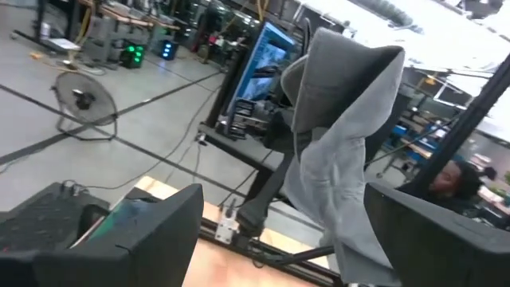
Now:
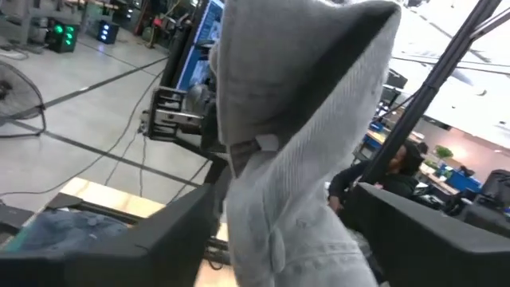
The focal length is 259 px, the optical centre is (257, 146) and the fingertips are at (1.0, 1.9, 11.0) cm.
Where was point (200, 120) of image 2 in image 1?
[265, 124]
